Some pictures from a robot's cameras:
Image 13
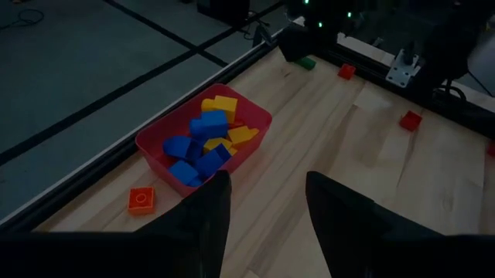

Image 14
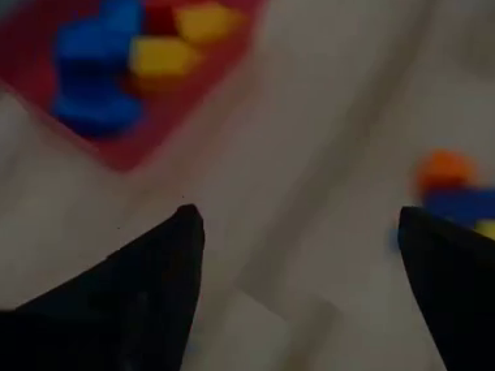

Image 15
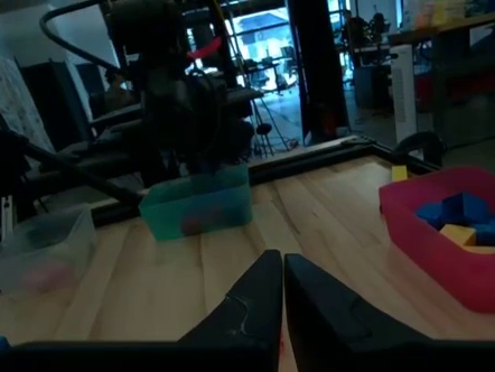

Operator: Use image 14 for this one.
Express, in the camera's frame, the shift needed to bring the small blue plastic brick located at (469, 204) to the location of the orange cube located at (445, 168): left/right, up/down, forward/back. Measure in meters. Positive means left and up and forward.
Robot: [0.021, 0.027, -0.008]
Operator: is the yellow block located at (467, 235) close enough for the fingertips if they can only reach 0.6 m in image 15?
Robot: yes
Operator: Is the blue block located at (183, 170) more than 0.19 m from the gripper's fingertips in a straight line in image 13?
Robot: yes
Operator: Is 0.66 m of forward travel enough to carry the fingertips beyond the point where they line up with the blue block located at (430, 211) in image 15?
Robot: yes
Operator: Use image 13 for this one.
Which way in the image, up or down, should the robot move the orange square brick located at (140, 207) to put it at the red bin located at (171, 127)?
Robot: up
